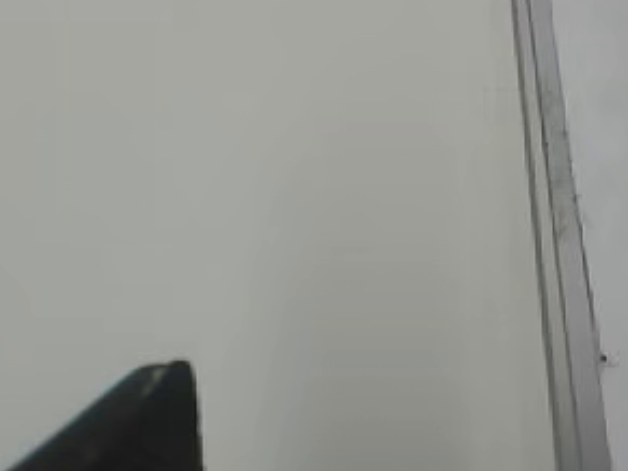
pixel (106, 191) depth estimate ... 0.506 m
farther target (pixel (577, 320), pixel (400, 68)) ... pixel (400, 68)
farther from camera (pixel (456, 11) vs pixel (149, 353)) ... pixel (456, 11)
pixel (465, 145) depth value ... 0.476 m
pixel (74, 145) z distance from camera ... 0.528 m
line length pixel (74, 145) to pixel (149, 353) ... 0.128 m
